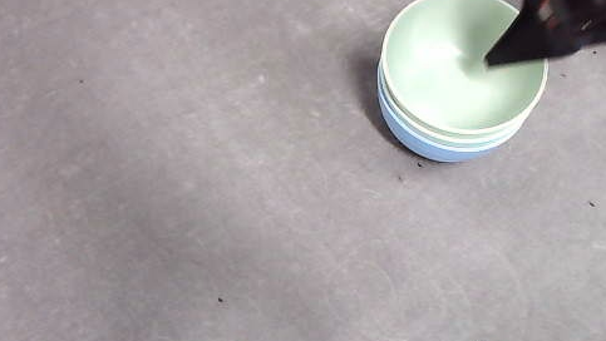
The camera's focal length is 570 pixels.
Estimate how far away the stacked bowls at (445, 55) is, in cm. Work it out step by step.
Physical size ≈ 14.6 cm
Opposite edges: (415, 2), (496, 146)
Size in the image = √((496 - 415)² + (146 - 2)²) = 165 px
Depth = focal length · physical size / size in the image = 570 · 14.6 / 165 = 50.4 cm
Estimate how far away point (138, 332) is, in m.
0.438
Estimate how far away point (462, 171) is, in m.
0.538
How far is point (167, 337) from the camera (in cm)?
43.9
